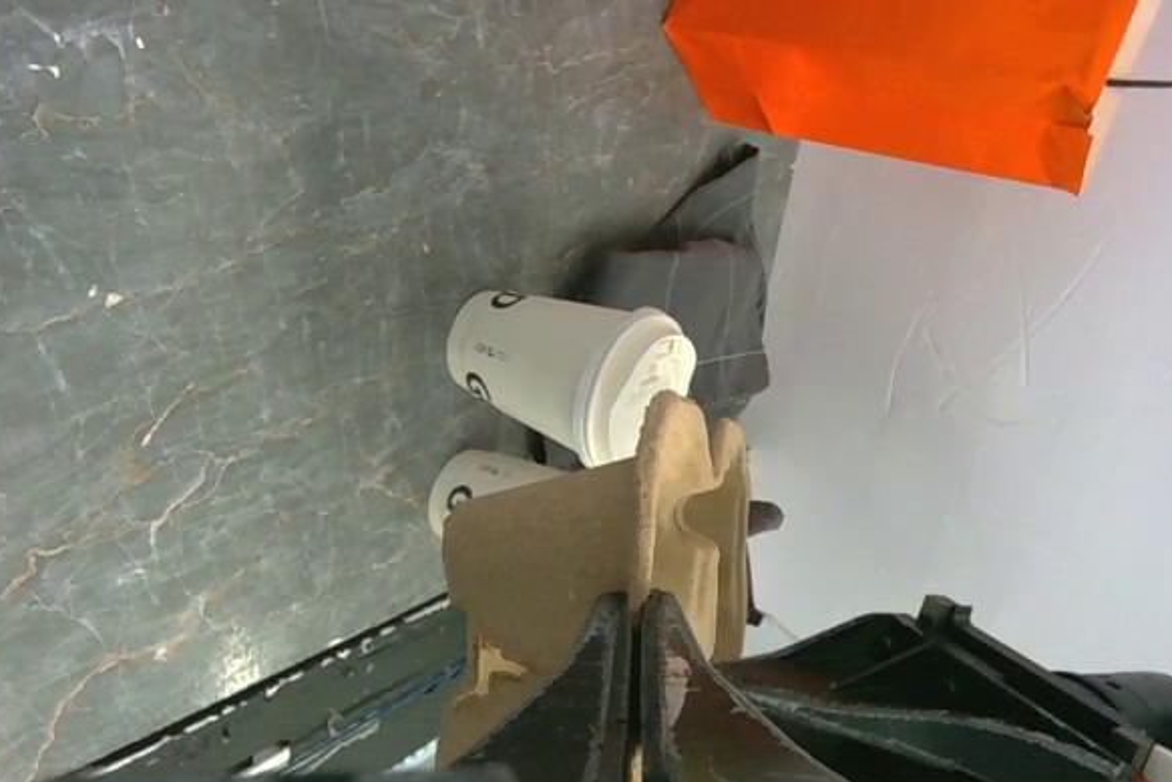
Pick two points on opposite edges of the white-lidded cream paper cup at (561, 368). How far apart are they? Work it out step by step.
Actual size ~ 7.4 cm
Endpoints: (526, 425), (600, 307)
Apparent size = sqrt((600 - 526)**2 + (425 - 307)**2) = 139 px
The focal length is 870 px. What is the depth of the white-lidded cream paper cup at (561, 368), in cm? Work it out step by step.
Distance = focal length * actual size / apparent size = 870 * 7.4 / 139 = 46.3 cm
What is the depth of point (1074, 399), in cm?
77.8
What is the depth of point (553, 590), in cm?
16.5
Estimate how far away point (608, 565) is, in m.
0.159
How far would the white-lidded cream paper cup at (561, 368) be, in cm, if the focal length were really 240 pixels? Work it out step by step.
Distance = focal length * actual size / apparent size = 240 * 7.4 / 139 = 12.8 cm
